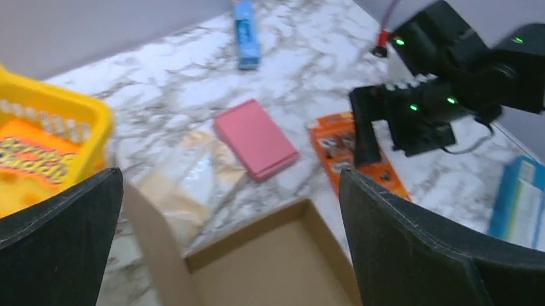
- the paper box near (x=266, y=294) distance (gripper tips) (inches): 17
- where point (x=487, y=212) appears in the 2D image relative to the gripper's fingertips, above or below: below
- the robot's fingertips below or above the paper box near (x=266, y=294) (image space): above
